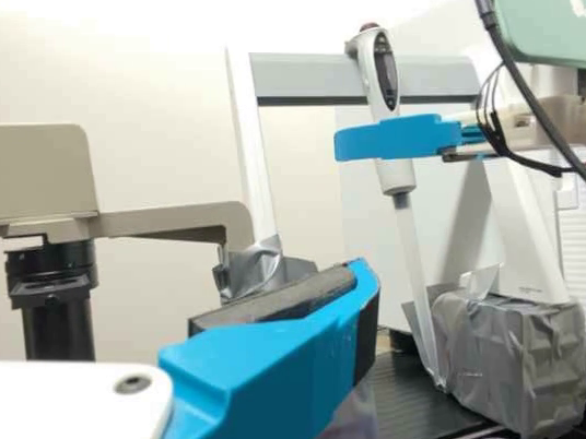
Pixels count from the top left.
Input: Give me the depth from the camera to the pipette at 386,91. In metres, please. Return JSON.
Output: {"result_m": 0.459}
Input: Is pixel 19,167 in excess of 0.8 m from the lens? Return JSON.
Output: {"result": false}
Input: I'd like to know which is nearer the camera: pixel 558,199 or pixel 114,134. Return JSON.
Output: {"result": "pixel 558,199"}
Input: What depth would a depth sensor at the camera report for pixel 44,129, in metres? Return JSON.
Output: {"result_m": 0.354}
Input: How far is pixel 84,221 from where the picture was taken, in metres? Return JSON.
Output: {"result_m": 0.361}
